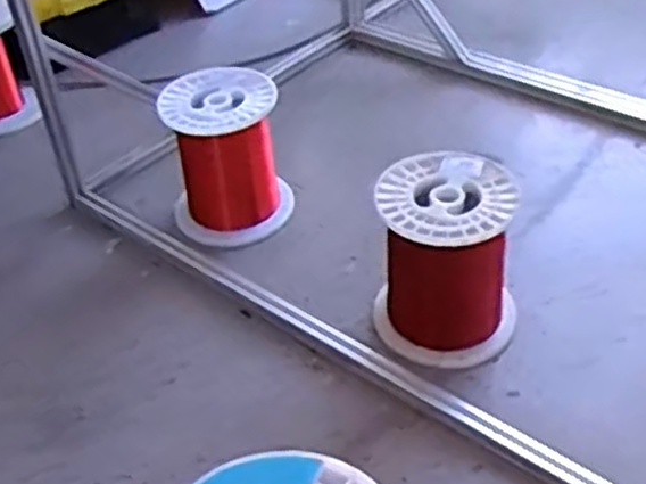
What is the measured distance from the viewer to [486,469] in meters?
1.082

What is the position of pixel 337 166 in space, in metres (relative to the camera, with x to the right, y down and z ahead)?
(0.027, -0.143, 1.639)

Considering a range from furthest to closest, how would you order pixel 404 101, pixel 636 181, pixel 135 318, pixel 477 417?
pixel 404 101 → pixel 636 181 → pixel 135 318 → pixel 477 417

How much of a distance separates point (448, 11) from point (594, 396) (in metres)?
1.076

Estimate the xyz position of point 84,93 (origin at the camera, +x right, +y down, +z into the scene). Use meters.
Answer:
(-0.524, -0.325, 1.876)

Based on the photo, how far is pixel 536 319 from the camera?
1291mm

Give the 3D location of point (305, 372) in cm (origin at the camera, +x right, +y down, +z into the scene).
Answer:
(-2.6, 18.8, 124.5)

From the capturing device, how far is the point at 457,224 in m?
1.126

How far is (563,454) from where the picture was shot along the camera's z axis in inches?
43.93

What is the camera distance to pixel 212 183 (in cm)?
142.8

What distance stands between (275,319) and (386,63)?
772mm

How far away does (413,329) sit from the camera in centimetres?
126.5

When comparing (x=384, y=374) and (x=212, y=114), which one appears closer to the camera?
(x=384, y=374)

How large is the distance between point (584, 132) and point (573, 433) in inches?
27.48

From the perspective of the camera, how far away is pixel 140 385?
4.032 feet

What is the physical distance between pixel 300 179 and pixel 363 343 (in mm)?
449

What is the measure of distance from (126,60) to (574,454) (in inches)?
54.69

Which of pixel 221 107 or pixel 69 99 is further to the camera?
pixel 69 99

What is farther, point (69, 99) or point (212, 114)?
point (69, 99)

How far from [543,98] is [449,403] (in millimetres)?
788

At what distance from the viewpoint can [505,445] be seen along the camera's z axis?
43.93 inches

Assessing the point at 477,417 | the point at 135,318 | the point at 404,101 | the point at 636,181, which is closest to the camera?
the point at 477,417

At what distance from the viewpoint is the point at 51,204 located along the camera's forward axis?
1.574m
